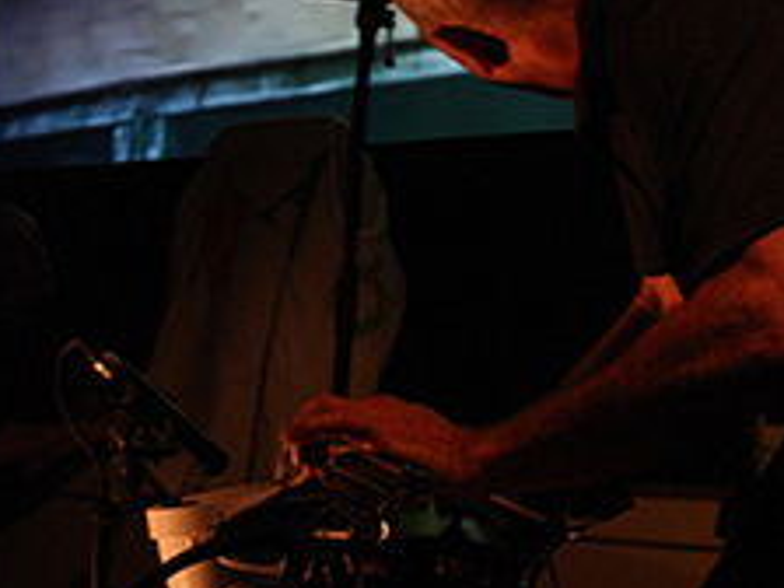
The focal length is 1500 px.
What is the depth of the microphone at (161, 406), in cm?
148.5
